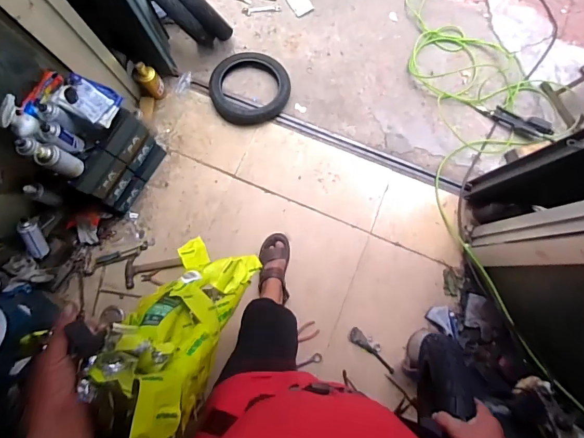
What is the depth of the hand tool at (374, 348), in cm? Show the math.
Edge pixels: (349, 333), (394, 370)
Real size parallel to the image plane ≈ 21.3 cm
Apparent size = sqrt((394 - 349)^2 + (370 - 333)^2) = 58 px
Focal length ≈ 380 px
Distance from the camera = focal length * real size / apparent size = 380 * 21.3 / 58 = 139.6 cm
